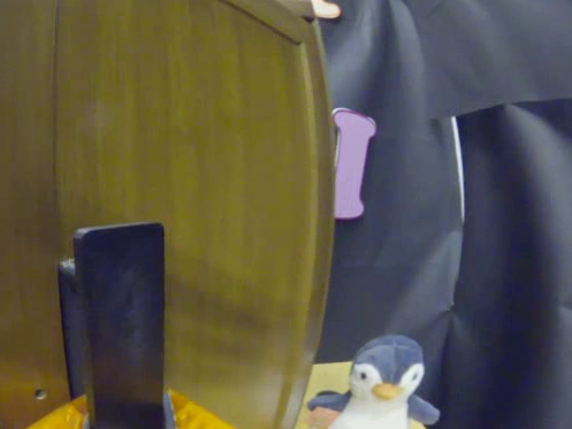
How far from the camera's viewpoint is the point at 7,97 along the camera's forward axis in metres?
0.107

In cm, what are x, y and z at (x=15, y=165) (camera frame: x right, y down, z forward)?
(-10.0, -2.5, 11.2)

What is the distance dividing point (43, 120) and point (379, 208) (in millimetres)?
893

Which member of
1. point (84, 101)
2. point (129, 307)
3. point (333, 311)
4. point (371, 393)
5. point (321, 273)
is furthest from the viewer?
point (333, 311)

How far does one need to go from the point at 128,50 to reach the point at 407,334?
1.035 m

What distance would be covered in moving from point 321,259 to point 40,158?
247 mm

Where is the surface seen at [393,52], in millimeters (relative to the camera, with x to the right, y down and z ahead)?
(368, -525, 974)

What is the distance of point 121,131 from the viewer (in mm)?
154

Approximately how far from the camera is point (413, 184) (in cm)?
96.8

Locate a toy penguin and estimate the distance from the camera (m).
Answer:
(368, 403), 0.440 m

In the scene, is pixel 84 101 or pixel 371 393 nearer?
pixel 84 101

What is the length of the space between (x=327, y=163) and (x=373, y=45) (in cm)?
84.8

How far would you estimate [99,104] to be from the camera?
145mm

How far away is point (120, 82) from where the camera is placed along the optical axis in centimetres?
15.3

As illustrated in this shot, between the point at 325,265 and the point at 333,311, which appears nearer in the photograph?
the point at 325,265

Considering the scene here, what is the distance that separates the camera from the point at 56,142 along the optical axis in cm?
12.8

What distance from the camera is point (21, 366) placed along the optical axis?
0.108 meters

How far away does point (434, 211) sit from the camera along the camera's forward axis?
981mm
